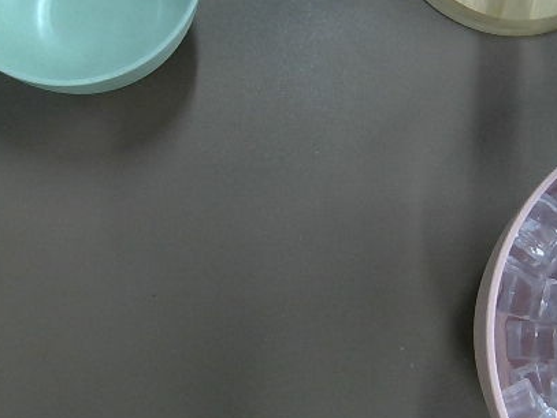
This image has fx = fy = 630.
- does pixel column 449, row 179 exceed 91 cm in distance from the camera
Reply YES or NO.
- NO.
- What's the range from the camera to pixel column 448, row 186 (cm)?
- 36.8 cm.
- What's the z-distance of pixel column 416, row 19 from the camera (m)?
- 0.386 m.
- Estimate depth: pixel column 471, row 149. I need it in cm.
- 37.2 cm.
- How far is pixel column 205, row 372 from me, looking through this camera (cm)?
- 34.5 cm.
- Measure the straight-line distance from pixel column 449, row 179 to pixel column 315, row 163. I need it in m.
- 0.079 m.
